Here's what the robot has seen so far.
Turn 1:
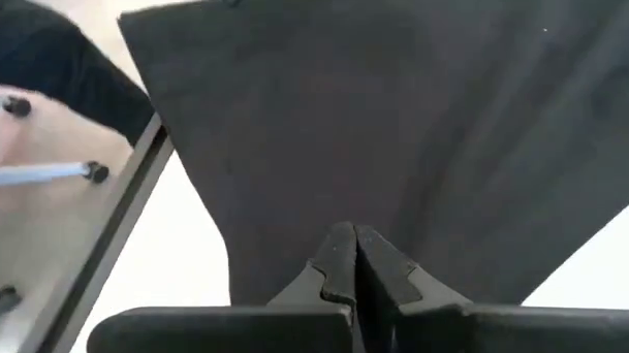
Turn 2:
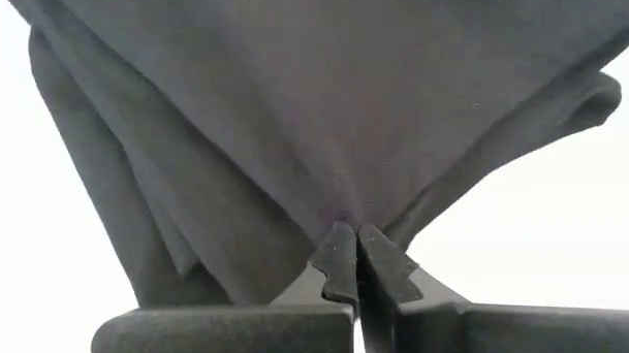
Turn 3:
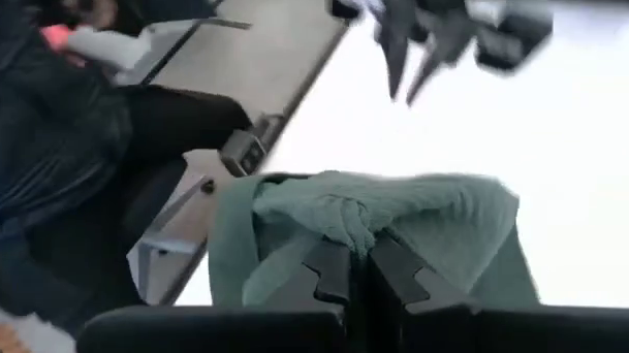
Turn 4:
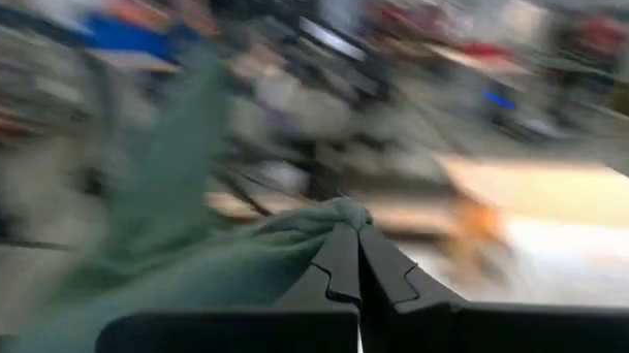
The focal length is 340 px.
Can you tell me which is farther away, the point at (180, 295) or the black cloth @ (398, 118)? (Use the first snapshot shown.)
black cloth @ (398, 118)
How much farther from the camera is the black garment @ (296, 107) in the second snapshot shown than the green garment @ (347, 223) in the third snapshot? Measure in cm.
6.3
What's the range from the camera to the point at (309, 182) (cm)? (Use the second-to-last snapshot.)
11.5
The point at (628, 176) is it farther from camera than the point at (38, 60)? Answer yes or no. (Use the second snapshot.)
Yes
